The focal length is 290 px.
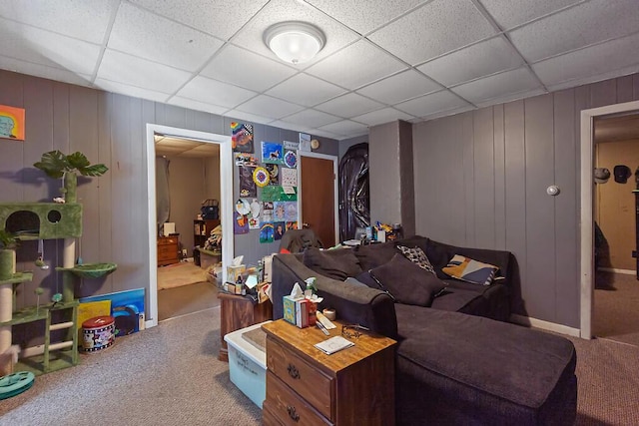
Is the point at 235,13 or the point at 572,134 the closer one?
the point at 235,13

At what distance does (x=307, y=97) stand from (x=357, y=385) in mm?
2607

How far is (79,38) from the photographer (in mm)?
1915

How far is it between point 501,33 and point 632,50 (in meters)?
1.10

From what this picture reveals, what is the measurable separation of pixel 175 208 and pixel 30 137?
14.0ft

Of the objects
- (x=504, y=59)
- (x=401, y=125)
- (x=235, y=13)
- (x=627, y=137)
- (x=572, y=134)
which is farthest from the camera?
(x=627, y=137)

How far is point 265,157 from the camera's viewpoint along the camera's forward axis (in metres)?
3.95

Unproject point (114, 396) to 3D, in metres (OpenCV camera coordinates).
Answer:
(-1.36, 1.22, 1.95)

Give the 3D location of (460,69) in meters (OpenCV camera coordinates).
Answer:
(1.15, -1.18, 2.40)

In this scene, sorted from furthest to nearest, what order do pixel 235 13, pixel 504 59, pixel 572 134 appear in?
1. pixel 572 134
2. pixel 504 59
3. pixel 235 13

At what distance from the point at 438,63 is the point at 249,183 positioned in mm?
2499

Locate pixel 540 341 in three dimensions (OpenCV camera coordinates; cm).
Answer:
(120, 70, 160)

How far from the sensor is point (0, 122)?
234 centimetres

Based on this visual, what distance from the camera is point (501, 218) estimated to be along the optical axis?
3.25m

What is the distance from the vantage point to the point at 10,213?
2.21 metres

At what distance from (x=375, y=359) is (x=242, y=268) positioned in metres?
1.52

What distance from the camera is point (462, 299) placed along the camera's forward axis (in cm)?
246

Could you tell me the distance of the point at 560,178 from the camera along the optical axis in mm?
2873

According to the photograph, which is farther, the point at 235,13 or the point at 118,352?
the point at 118,352

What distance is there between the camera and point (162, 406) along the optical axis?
1.85m

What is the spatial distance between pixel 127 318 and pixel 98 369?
0.67m

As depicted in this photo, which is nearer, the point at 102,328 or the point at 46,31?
the point at 46,31

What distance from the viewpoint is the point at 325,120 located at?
12.5ft
